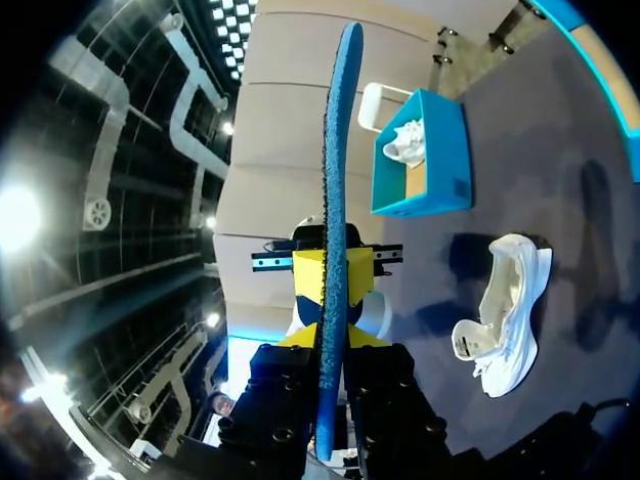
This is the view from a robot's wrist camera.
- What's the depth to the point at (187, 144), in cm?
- 395.6 cm.
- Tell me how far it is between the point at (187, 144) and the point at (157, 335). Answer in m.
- Around 4.357 m, point to point.
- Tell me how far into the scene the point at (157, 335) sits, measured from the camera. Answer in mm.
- It's 3470 mm away.
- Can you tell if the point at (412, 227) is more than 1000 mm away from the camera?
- No.
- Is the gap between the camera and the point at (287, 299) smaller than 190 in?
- Yes.
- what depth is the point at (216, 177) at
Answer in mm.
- Looks like 5367 mm.
